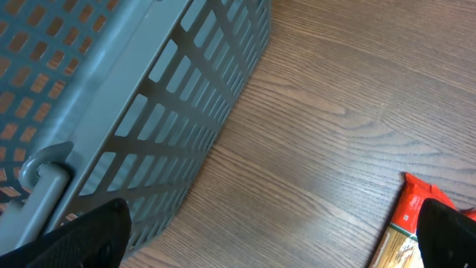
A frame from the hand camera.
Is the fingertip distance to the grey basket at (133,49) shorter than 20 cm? Yes.
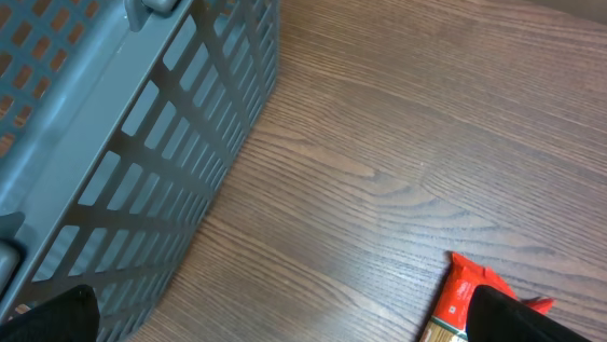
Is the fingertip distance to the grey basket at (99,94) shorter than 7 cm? No.
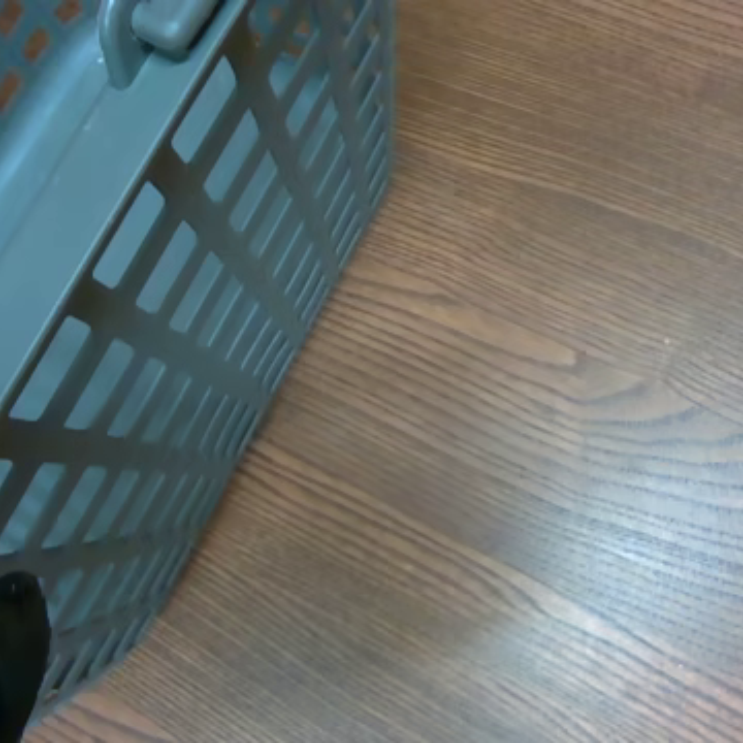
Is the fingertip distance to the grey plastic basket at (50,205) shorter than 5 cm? No.
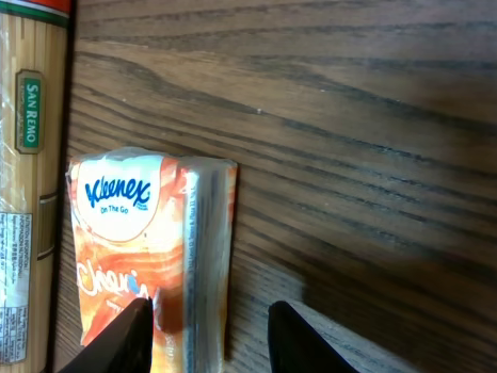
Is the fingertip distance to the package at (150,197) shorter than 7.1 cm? Yes.
